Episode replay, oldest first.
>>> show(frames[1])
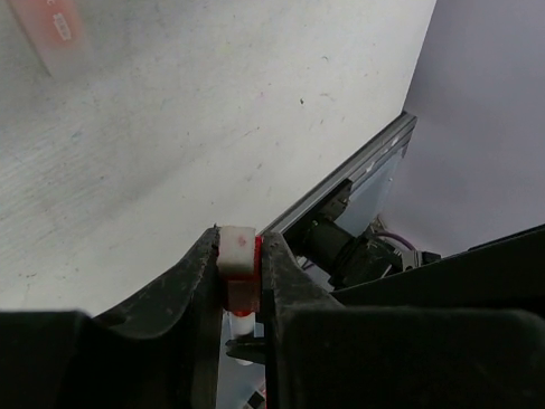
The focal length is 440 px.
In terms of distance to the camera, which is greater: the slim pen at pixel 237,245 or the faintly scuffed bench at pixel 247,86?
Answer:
Farther: the faintly scuffed bench
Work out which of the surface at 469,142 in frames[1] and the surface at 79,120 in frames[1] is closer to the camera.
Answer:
The surface at 79,120 in frames[1] is the nearer one.
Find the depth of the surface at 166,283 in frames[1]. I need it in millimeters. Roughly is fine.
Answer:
The depth is 98 millimetres.
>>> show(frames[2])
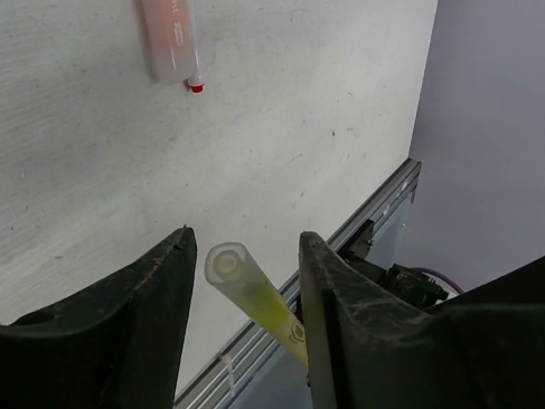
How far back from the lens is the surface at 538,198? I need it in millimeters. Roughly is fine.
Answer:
Estimated at 706 millimetres.
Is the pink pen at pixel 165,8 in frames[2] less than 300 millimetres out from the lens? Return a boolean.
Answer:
True
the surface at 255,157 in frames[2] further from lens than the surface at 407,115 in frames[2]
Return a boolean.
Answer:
False
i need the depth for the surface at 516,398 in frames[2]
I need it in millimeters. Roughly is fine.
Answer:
Depth: 32 millimetres.
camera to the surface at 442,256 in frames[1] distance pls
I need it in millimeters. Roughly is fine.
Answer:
877 millimetres from the camera.
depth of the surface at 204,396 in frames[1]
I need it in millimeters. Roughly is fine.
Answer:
Close to 94 millimetres.
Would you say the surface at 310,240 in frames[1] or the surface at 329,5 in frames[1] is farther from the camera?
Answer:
That's the surface at 310,240 in frames[1].
